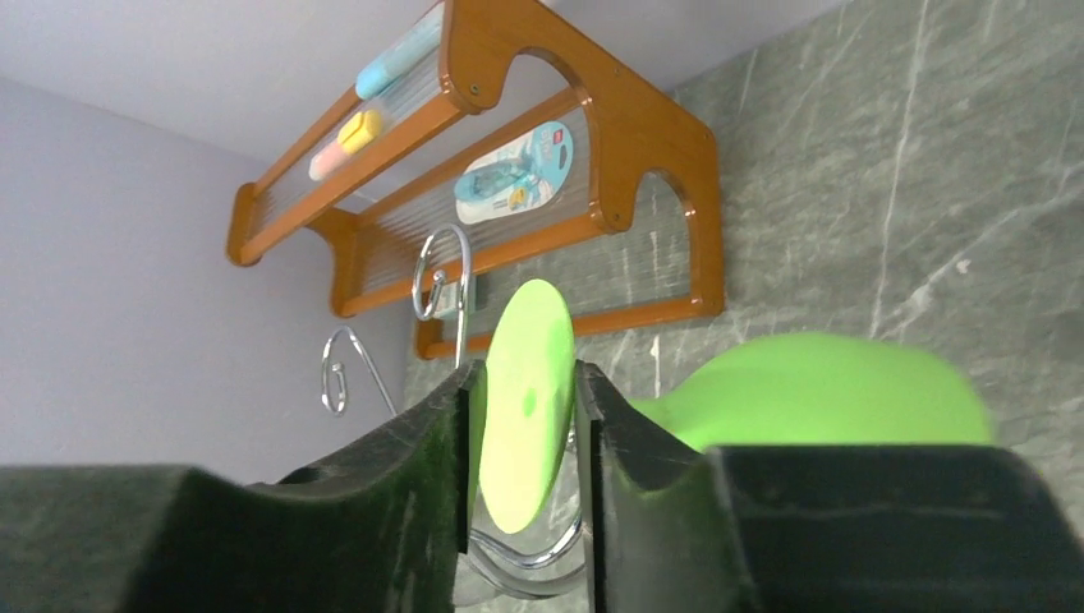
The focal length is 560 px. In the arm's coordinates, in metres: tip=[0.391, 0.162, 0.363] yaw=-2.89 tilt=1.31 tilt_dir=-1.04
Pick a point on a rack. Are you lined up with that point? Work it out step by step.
Rack: at (638, 134)
Where the gripper would land, going straight down: (553, 377)
Offset right in the picture ~ -0.121 m (measured in the arm's xy plane; from this camera angle, the point appears right of the landing spot)
Offset up in the picture ~ 0.246 m
Picture right, in the arm's axes = (cos(yaw), sin(yaw)) = (cos(-2.89), sin(-2.89)) = (-0.969, -0.249)
Picture up, in the arm's axes = (-sin(yaw), cos(yaw)) = (0.249, -0.969)
Move = offset right * picture right + offset up * picture up = -0.121 * (-0.969, -0.249) + 0.246 * (0.249, -0.969) = (0.179, -0.208) m
New position = tip + move = (0.391, 0.162) + (0.179, -0.208) = (0.570, -0.046) m
Distance to move = sqrt(0.179**2 + (-0.208)**2) = 0.274 m
Lined up (within 0.02 m)? 0.274 >= 0.02, so no
